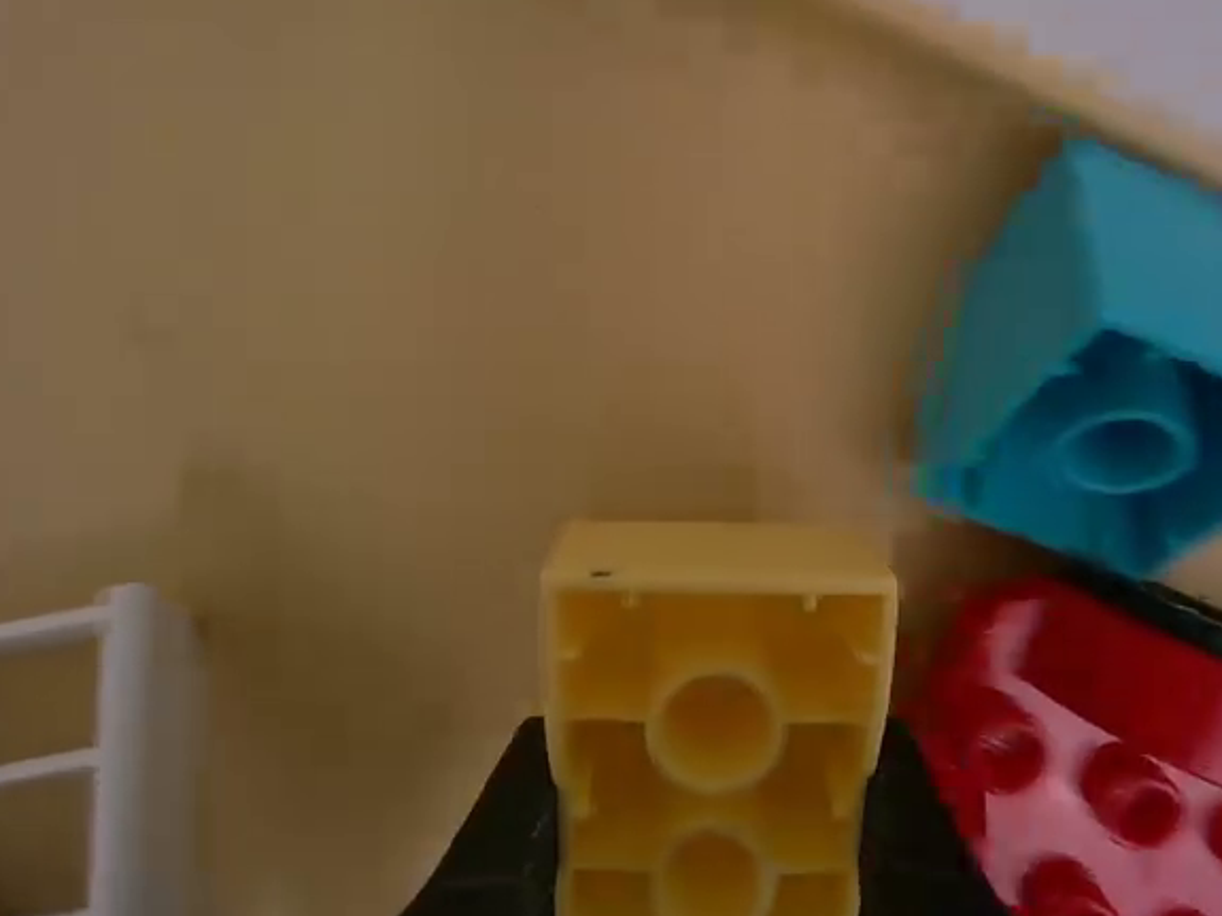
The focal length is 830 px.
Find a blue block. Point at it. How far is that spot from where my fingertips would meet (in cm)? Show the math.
Where the fingertips would meet: pixel (677, 772), depth ≈ 9.5 cm
Blue block: pixel (1129, 394), depth ≈ 8.5 cm
Ahead = object depth - fingertip depth = 8.5 - 9.5 = -1.0 cm
Right of the fingertips ≈ 4.6 cm
Down from the fingertips ≈ -4.2 cm
Total distance = √(ahead² + right² + down²) = √((-1.0)² + 4.6² + (-4.2)²) = 6.3 cm
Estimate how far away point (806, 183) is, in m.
0.099
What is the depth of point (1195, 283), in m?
0.083
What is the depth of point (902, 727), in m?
0.082
